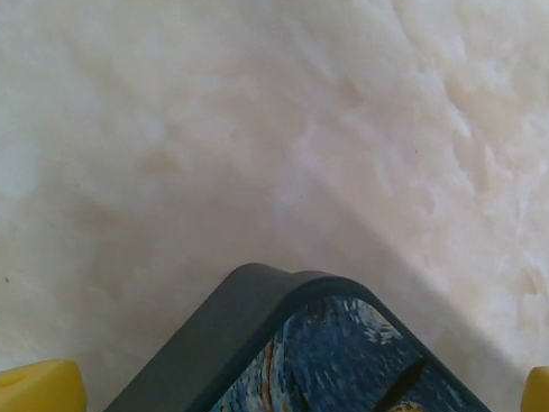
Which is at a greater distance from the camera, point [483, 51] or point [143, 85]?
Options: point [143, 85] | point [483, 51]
point [483, 51]
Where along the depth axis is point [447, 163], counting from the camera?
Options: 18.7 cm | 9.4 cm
18.7 cm
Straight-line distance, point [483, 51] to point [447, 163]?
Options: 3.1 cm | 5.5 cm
5.5 cm
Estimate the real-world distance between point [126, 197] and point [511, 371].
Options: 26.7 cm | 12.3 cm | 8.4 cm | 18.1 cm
18.1 cm
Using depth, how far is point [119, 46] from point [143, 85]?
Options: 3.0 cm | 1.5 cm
1.5 cm
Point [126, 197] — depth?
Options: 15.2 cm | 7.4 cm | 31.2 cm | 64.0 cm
15.2 cm
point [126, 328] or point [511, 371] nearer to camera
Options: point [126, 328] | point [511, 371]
point [126, 328]
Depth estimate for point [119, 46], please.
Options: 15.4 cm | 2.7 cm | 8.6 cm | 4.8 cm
15.4 cm
